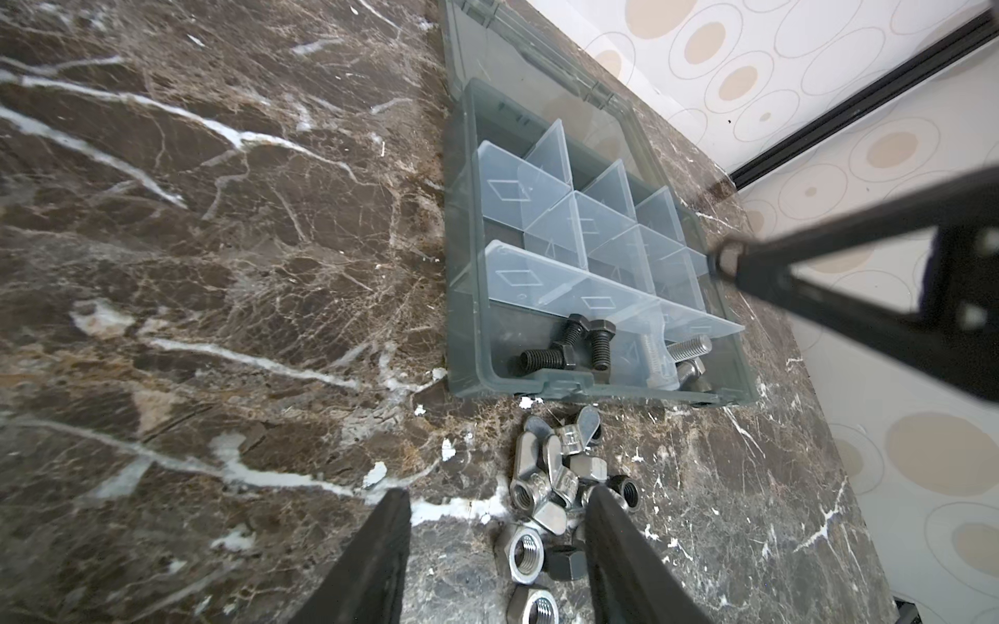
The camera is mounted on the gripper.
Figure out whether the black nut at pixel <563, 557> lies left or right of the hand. right
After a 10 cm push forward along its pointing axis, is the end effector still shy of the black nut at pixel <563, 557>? no
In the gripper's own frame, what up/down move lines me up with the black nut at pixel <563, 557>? down: 10.8 cm
